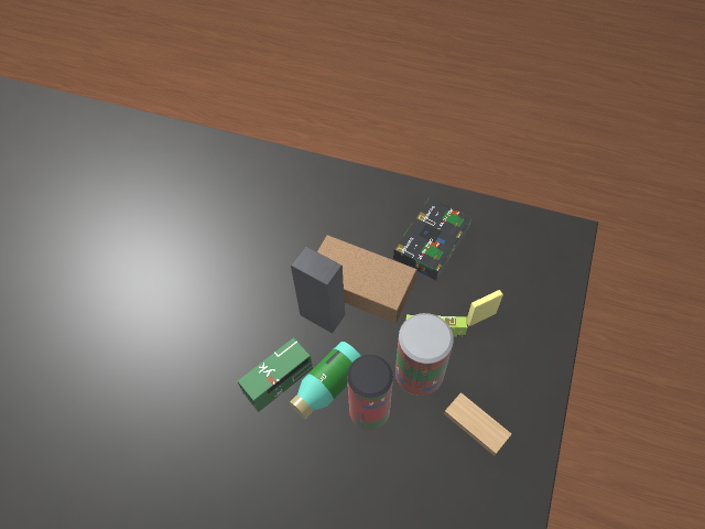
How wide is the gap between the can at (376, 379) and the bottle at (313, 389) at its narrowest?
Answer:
Roughly 0.5 inches
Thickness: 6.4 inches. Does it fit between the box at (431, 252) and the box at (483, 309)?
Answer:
No
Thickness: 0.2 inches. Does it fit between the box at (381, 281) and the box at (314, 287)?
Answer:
Yes
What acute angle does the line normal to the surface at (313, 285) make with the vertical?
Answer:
Roughly 90°
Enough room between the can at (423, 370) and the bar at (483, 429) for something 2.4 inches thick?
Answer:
No
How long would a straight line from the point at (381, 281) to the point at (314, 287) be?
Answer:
Roughly 4.9 inches
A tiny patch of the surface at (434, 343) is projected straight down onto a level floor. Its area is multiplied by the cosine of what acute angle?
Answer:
Roughly 0°
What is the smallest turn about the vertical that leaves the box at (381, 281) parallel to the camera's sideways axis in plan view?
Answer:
Roughly 25°
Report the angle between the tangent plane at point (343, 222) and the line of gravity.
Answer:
Roughly 90°
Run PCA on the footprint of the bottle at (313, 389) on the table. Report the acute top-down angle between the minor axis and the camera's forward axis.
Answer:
Roughly 47°
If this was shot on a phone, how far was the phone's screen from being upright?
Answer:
Roughly 60°
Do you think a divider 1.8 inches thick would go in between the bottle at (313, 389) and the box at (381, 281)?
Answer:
Yes
